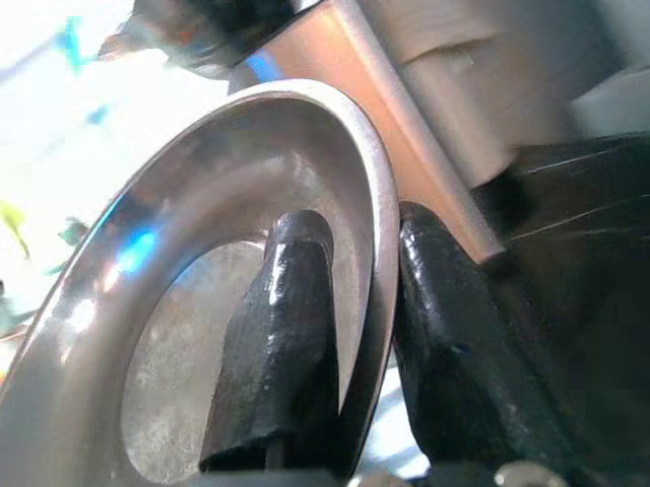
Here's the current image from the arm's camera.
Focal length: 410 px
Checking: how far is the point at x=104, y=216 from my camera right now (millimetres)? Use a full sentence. Along the camera's viewing axis, the point at x=104, y=216 is 208 millimetres out.
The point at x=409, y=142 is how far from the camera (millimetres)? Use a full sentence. The range from the camera to the point at x=409, y=142 is 286 millimetres.
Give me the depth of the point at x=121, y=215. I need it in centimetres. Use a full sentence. From where the picture was taken, the point at x=121, y=215 is about 20.8 centimetres away.
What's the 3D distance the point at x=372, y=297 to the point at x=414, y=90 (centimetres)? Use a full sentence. The direct distance between the point at x=372, y=297 and the point at x=414, y=90 works out to 24.3 centimetres.
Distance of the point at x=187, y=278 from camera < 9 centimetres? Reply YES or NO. NO
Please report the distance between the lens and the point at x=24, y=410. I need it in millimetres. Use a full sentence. The distance from the camera to the point at x=24, y=410 is 174 millimetres.
